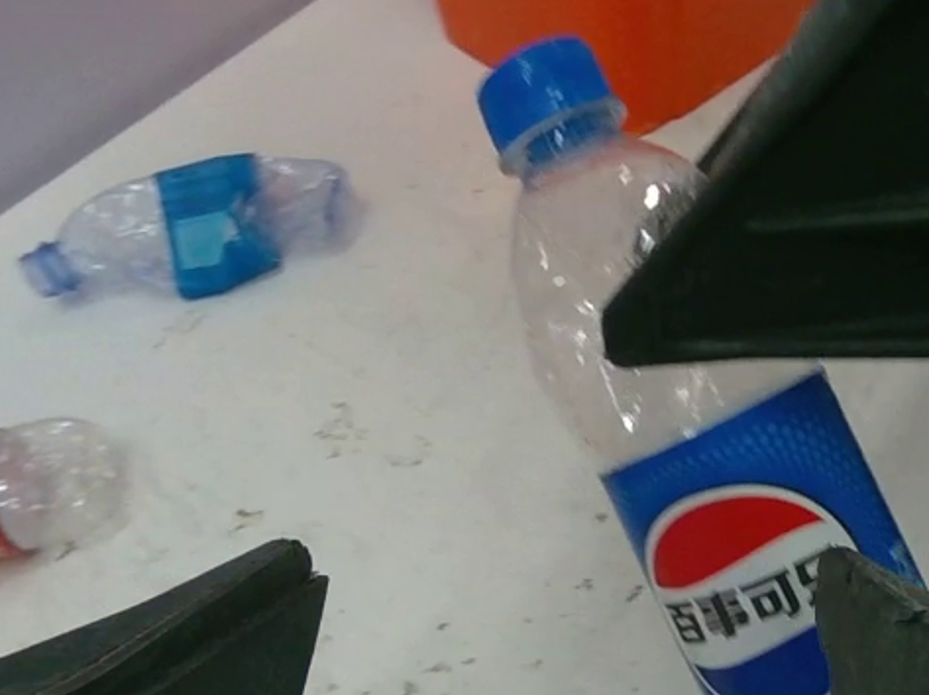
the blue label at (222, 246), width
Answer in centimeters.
6.3
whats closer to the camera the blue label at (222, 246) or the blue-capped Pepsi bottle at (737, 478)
blue-capped Pepsi bottle
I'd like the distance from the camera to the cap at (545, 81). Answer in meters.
0.184
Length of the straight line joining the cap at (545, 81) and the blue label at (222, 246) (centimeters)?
41.6
